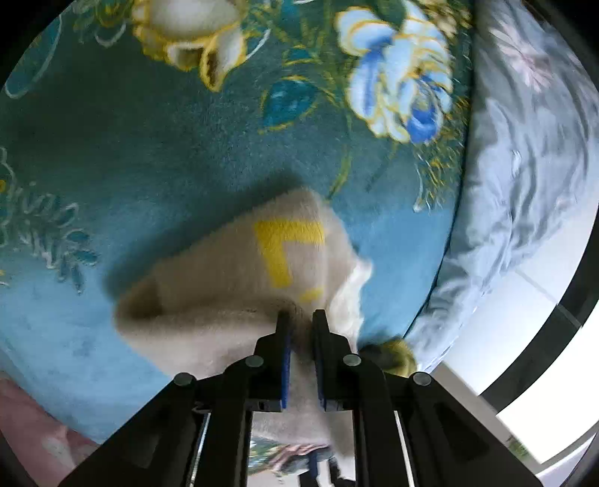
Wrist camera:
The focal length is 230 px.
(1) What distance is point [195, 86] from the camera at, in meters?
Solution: The depth is 0.10 meters.
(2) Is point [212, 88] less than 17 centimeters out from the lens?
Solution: yes
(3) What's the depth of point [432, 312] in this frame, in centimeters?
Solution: 44 centimeters or so.
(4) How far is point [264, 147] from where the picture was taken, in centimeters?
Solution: It's 14 centimeters away.
